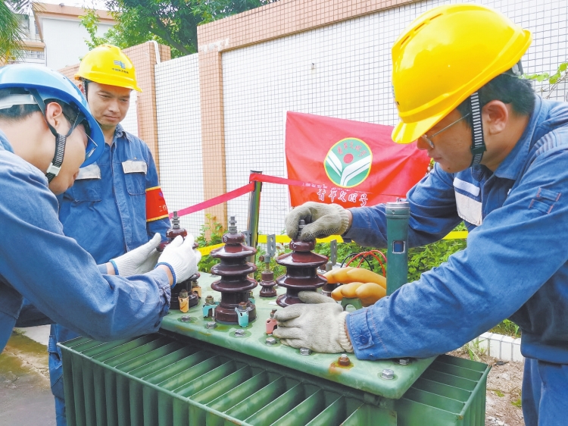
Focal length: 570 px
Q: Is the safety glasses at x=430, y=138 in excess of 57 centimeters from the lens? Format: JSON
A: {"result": true}
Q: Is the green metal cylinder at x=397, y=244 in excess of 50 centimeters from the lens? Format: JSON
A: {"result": true}
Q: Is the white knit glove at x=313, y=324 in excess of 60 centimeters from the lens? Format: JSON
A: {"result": true}
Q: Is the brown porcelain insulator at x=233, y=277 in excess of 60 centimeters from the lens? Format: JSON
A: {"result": true}
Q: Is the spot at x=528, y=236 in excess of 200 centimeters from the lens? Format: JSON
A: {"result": false}
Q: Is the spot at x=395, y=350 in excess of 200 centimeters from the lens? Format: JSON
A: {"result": false}
